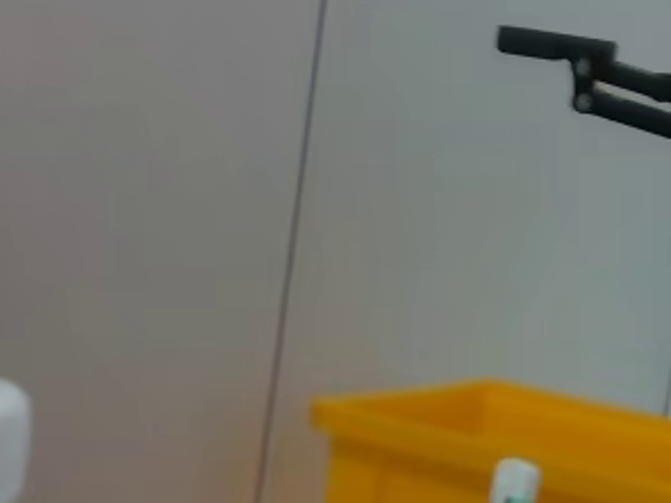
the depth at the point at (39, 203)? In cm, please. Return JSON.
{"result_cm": 49.0}
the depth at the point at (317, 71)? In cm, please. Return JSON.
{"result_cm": 59.1}
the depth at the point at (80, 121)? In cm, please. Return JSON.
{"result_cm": 49.7}
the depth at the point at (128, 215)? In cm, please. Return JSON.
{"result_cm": 52.1}
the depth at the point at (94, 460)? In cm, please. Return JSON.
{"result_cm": 52.7}
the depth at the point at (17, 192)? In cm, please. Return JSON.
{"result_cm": 48.1}
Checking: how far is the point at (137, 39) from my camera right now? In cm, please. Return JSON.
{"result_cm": 51.2}
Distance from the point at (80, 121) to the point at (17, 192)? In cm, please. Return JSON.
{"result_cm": 3.6}
